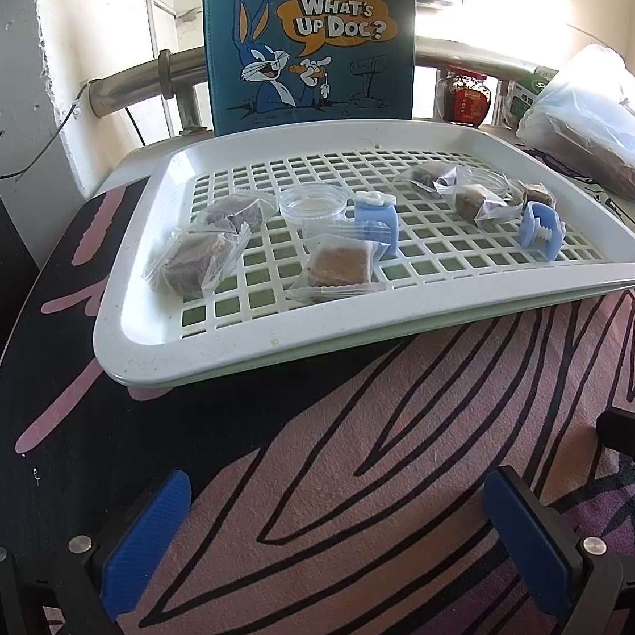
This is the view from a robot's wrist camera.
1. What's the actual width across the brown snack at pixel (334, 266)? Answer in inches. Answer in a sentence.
The breadth of the brown snack at pixel (334, 266) is about 1.0 inches.
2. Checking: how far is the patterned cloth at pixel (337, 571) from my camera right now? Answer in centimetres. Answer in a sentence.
From the viewpoint of this photo, the patterned cloth at pixel (337, 571) is 9.5 centimetres away.
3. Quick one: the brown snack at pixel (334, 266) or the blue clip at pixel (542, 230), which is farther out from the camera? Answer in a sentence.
Depth comparison of the blue clip at pixel (542, 230) and the brown snack at pixel (334, 266): the farther is the blue clip.
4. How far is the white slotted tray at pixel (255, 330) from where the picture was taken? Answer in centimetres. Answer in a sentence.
The white slotted tray at pixel (255, 330) lies at roughly 10.3 centimetres from the camera.
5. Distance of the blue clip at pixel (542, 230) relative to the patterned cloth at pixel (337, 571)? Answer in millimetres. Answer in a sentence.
The segment joining the patterned cloth at pixel (337, 571) and the blue clip at pixel (542, 230) has a length of 199 millimetres.
